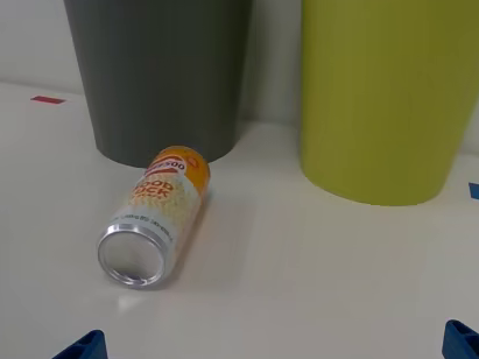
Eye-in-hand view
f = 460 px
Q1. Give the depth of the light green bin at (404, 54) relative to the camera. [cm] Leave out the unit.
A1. 36

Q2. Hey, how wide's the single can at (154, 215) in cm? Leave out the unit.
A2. 5

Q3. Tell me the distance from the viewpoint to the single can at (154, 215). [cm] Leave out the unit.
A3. 31

